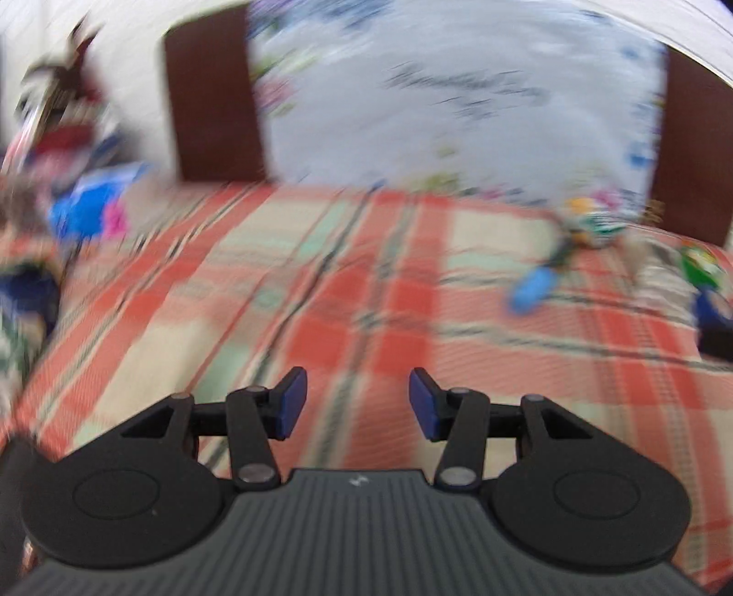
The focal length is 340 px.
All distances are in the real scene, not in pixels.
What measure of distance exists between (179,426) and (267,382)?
0.289ft

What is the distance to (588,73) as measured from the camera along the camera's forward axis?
226mm

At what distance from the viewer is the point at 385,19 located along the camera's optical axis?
0.249 m

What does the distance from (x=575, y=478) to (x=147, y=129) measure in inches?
21.95

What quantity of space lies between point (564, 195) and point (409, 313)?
26.0 centimetres

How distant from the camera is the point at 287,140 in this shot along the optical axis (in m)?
0.351

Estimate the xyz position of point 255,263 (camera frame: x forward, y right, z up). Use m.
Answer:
(0.234, -0.072, 0.022)

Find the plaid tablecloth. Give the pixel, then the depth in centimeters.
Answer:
(321, 298), 20.4 centimeters

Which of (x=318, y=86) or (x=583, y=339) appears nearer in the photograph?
(x=583, y=339)

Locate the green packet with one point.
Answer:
[701, 266]

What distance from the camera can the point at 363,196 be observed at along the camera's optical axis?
0.322 m

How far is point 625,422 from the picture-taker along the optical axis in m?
0.123

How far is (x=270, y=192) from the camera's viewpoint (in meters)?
0.345

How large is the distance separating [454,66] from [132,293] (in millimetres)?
344

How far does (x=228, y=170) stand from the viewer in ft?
1.284

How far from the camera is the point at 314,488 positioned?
57 mm

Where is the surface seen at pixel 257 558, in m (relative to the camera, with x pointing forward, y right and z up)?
(0.039, -0.015, -0.041)

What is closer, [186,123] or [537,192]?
[537,192]

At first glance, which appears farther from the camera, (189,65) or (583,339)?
(189,65)
